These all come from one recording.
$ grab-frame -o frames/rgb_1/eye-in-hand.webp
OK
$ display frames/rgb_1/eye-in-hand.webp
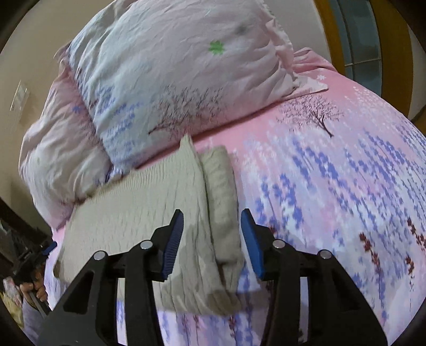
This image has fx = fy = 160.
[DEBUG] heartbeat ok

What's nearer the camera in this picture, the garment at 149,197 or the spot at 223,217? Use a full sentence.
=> Of the garment at 149,197 and the spot at 223,217, the shallower in depth is the spot at 223,217.
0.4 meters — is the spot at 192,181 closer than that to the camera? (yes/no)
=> yes
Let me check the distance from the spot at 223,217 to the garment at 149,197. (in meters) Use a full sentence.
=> The vector from the spot at 223,217 to the garment at 149,197 has a length of 0.140 meters.
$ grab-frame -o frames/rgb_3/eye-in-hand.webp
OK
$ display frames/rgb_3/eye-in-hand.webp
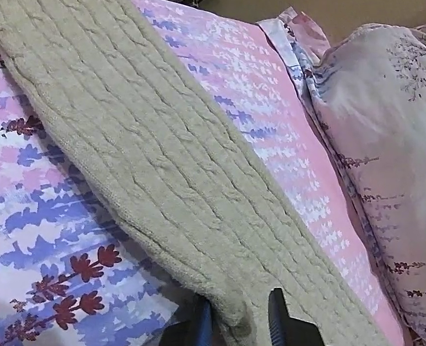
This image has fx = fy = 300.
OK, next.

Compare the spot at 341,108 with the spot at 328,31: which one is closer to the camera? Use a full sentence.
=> Looking at the spot at 341,108 and the spot at 328,31, what sits nearer the lens is the spot at 341,108.
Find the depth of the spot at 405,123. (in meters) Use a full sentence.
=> The camera sees the spot at 405,123 at a depth of 0.226 meters.
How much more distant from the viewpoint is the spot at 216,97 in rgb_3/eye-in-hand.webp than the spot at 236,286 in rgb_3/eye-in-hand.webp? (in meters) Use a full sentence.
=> Behind the spot at 236,286 in rgb_3/eye-in-hand.webp, at a greater camera distance, sits the spot at 216,97 in rgb_3/eye-in-hand.webp, by 0.064 meters.
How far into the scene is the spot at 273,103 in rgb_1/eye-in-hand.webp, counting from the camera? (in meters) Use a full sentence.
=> Relative to the camera, the spot at 273,103 in rgb_1/eye-in-hand.webp sits at a depth of 0.254 meters.
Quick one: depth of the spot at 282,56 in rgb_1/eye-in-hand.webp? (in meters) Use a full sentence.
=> The range from the camera to the spot at 282,56 in rgb_1/eye-in-hand.webp is 0.226 meters.
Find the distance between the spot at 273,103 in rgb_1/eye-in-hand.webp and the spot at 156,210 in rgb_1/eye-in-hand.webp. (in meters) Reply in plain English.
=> Straight-line distance, the spot at 273,103 in rgb_1/eye-in-hand.webp to the spot at 156,210 in rgb_1/eye-in-hand.webp: 0.256 meters.
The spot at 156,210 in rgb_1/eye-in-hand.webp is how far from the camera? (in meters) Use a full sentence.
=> The camera is separated from the spot at 156,210 in rgb_1/eye-in-hand.webp by 0.208 meters.
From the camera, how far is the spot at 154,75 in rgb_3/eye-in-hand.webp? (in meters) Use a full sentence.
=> The z-distance from the camera to the spot at 154,75 in rgb_3/eye-in-hand.webp is 0.141 meters.
